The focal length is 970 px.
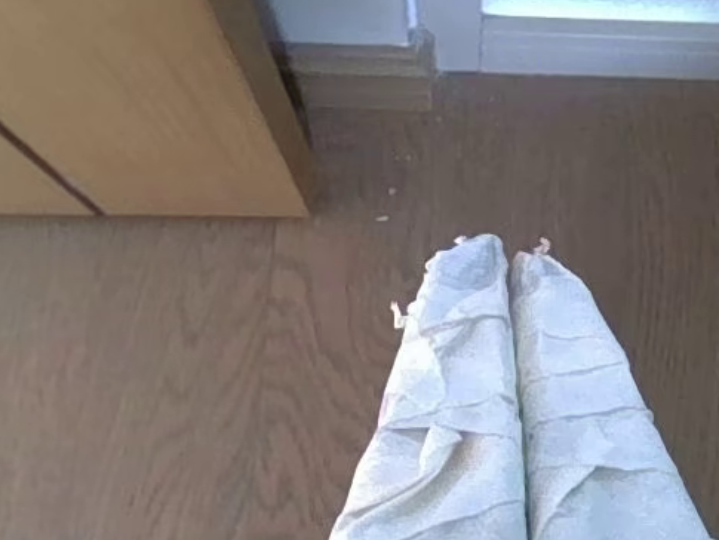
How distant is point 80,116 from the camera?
537mm

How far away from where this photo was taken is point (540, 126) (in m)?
0.72

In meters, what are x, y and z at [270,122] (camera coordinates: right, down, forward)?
(-0.048, -0.082, 0.548)

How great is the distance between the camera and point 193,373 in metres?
0.69

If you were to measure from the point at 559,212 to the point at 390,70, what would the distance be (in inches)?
6.31

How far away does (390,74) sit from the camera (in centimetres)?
69.3

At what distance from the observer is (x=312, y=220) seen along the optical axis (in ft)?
2.35

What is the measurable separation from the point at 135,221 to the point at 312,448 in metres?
0.21

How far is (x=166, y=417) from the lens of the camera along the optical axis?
68.1 cm

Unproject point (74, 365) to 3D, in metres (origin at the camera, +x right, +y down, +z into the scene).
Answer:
(-0.201, 0.069, 0.694)

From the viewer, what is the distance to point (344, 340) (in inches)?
27.22

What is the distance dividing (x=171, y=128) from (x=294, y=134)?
10.3cm

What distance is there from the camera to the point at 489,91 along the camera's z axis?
0.73m

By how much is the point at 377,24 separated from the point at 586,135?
0.605ft

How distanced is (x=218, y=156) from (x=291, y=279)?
0.484 ft

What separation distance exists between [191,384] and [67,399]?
88 millimetres

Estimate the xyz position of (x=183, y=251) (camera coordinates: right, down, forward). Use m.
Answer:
(-0.127, -0.013, 0.712)

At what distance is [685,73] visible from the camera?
71.6 centimetres
